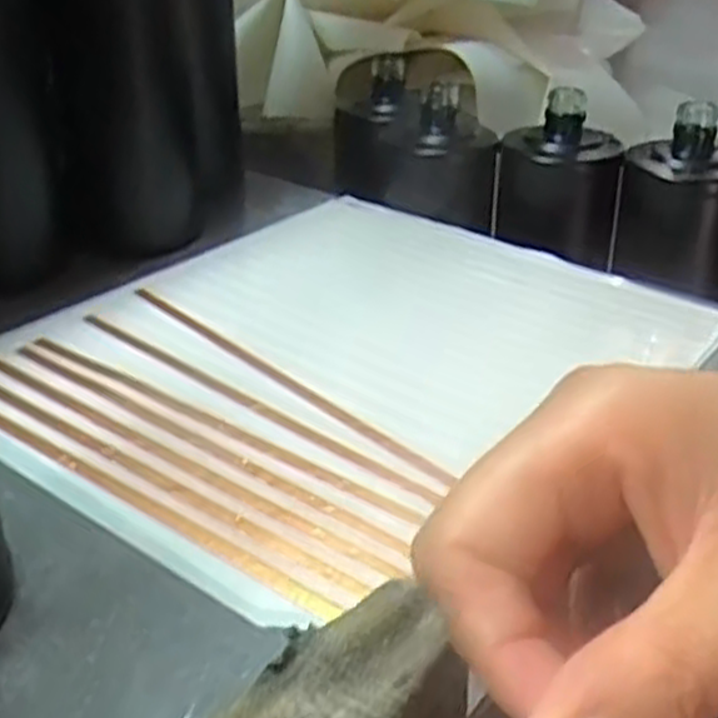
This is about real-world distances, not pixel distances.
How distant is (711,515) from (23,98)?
422mm

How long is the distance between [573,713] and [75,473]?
0.870ft

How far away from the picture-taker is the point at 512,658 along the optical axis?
163mm

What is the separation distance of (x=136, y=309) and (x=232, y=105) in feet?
0.647

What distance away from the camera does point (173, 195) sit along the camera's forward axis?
562 mm

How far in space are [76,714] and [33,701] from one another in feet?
0.048

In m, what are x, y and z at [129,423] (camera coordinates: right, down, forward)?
(-0.097, 0.027, 0.401)

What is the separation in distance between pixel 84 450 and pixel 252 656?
0.422 ft

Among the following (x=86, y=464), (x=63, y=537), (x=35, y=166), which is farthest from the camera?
(x=35, y=166)

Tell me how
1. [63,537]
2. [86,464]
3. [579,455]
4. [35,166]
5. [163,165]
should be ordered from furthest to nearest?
[163,165] > [35,166] > [86,464] > [63,537] > [579,455]

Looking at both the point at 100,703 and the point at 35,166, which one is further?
the point at 35,166

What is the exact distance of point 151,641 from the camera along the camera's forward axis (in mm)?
300

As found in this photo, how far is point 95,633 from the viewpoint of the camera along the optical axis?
30.1cm

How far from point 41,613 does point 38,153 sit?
274mm

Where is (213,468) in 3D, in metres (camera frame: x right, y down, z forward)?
(-0.057, 0.043, 0.372)

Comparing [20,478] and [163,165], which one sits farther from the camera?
[163,165]

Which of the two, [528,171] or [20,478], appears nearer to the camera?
[20,478]

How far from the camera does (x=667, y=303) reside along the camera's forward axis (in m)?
0.506

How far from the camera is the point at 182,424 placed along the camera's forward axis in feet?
1.312

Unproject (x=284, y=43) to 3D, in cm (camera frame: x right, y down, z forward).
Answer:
(-5.8, -24.7, 71.8)

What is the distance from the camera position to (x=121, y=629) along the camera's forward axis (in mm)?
303

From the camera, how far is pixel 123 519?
13.65 inches

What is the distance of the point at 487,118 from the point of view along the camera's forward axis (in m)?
0.741
